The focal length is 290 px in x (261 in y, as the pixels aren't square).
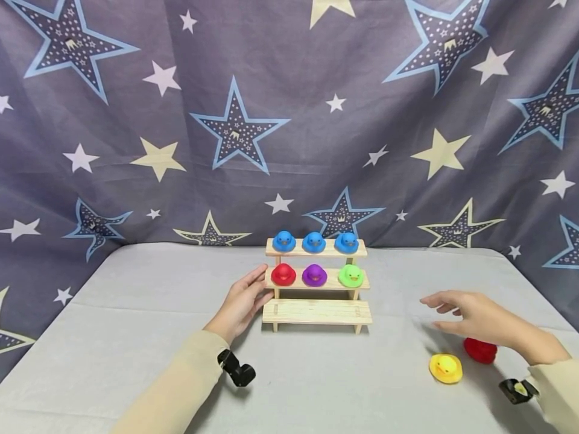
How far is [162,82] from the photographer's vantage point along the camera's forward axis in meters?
0.540

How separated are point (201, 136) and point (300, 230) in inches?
13.13

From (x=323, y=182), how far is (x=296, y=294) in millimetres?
273

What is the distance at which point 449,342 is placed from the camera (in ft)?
1.744

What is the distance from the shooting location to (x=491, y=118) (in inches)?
21.14

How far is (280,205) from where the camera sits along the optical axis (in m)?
0.648

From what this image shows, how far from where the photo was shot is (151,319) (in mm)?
572

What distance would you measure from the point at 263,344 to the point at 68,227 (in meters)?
0.476

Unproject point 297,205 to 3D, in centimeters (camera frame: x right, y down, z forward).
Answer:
(1.8, -2.9, 66.2)

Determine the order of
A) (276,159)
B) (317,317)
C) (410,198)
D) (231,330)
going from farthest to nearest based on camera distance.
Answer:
(410,198) > (276,159) > (317,317) > (231,330)

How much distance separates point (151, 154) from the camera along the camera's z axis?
0.628 meters

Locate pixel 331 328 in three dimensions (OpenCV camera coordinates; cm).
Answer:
(8.0, 23.7, 55.7)

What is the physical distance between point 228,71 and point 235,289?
418 millimetres

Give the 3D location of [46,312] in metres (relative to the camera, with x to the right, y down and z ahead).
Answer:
(-0.482, 0.210, 0.571)

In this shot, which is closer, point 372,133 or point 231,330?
point 231,330

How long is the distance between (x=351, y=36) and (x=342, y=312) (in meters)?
0.524

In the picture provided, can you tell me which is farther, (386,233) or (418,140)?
(386,233)

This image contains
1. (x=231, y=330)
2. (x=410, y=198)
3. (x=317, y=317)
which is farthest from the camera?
(x=410, y=198)

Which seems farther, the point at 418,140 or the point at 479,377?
the point at 418,140

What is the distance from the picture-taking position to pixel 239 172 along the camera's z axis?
608 millimetres

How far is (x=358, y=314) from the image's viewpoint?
1.764 feet

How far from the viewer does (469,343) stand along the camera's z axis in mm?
506

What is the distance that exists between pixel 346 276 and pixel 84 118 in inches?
23.74
